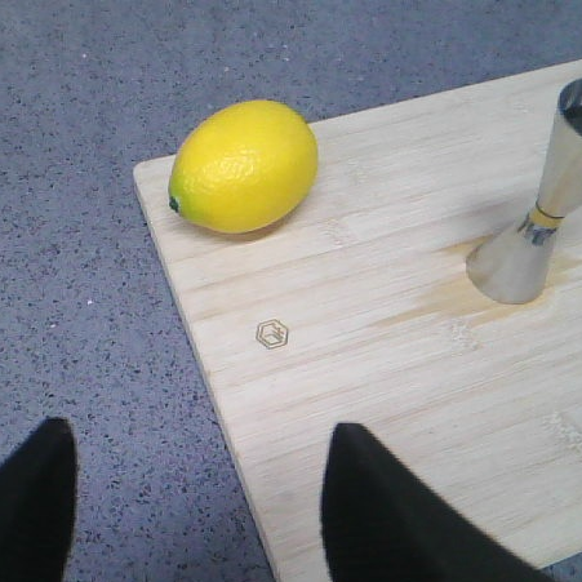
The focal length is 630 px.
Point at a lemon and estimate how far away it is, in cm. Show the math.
Position in the image: (245, 167)
Edges: (192, 221), (298, 114)
Size in the image = sqrt((298 - 192)^2 + (221 - 114)^2) = 151 px
Real size ≈ 7.9 cm
Distance from the camera = focal length * real size / size in the image = 630 * 7.9 / 151 = 33.0 cm
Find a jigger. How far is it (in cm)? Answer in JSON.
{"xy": [509, 265], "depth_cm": 33.1}
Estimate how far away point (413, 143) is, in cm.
40.8
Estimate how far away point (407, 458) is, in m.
0.29
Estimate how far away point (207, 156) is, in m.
0.32
